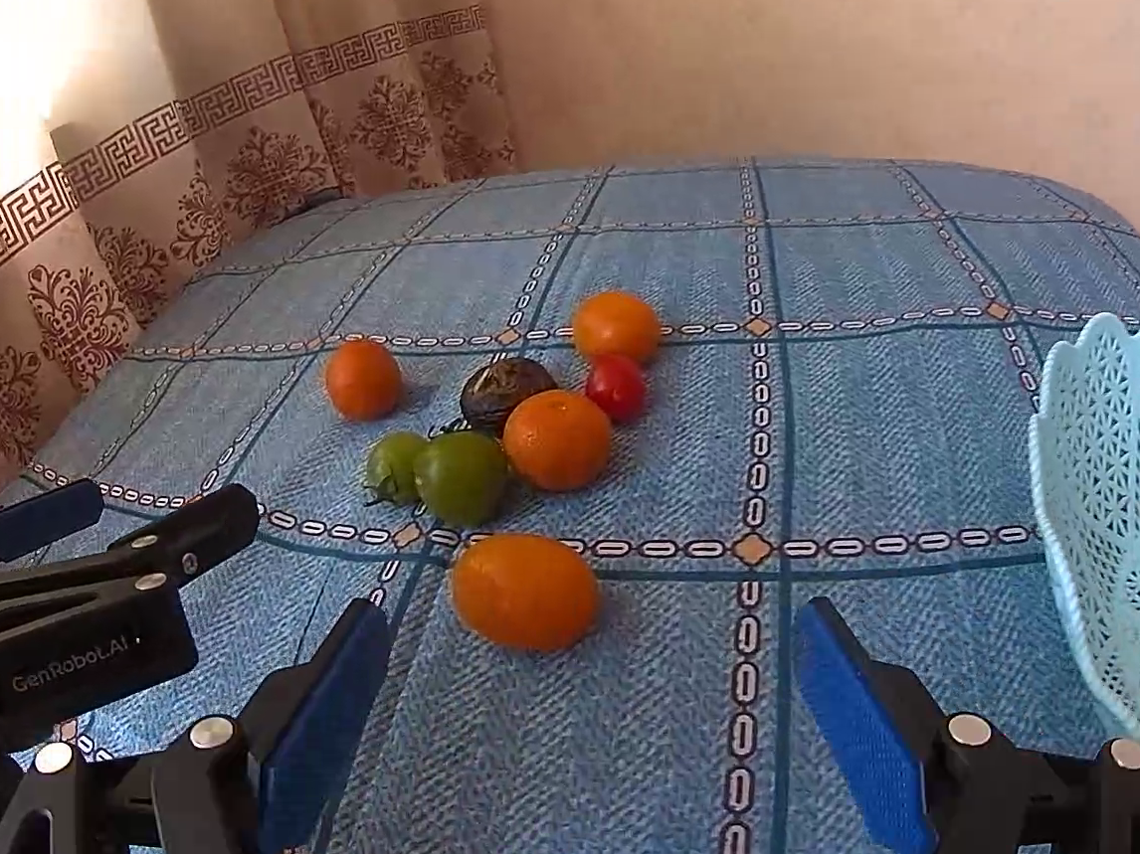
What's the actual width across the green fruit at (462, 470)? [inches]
Around 1.3 inches, I'd say.
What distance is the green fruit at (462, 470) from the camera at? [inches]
The green fruit at (462, 470) sits about 8.4 inches away.
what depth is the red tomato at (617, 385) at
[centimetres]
About 24.3 centimetres from the camera.
